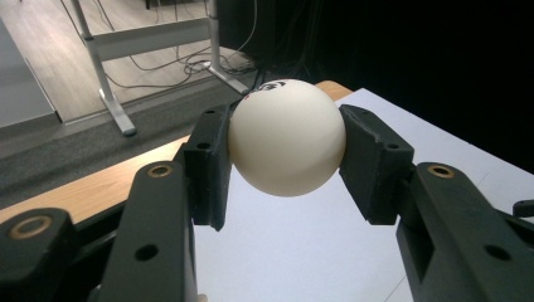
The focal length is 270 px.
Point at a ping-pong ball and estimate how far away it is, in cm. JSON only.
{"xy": [286, 131], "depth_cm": 9.5}
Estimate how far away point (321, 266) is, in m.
0.324
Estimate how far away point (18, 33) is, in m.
2.464
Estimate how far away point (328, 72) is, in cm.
169.6
